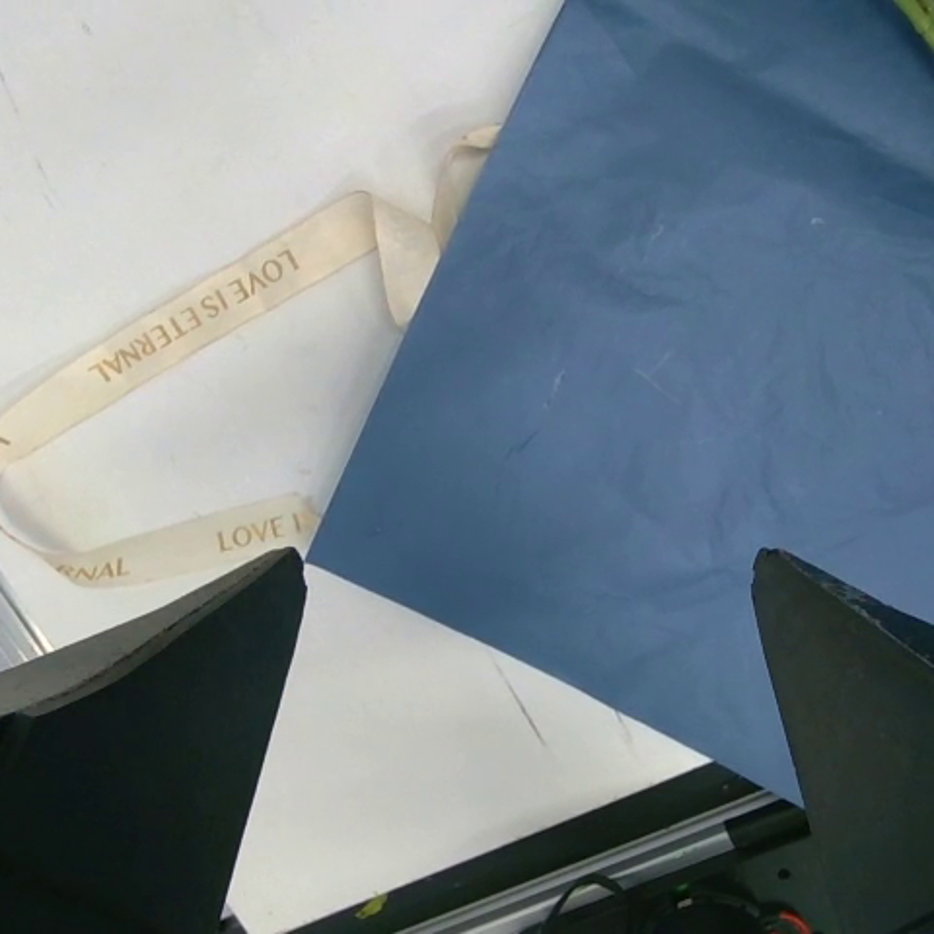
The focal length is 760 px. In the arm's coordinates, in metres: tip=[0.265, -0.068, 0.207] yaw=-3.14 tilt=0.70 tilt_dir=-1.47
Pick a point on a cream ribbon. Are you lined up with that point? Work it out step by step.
Cream ribbon: pixel (199, 331)
Going straight down, the gripper lands at: (563, 456)
Gap right in the picture ≈ -0.164 m
Gap up in the picture ≈ 0.055 m
Picture right, in the arm's axes = (cos(yaw), sin(yaw)) = (cos(-3.14), sin(-3.14)) = (-1.000, -0.002)
Picture up, in the arm's axes = (-sin(yaw), cos(yaw)) = (0.002, -1.000)
Move = gap right * picture right + gap up * picture up = -0.164 * (-1.000, -0.002) + 0.055 * (0.002, -1.000) = (0.164, -0.055) m
Target = tip + move = (0.265, -0.068) + (0.164, -0.055) = (0.429, -0.123) m
Distance to move = sqrt(0.164^2 + (-0.055)^2) = 0.173 m
Lined up (within 0.02 m)? 0.173 >= 0.02, so no
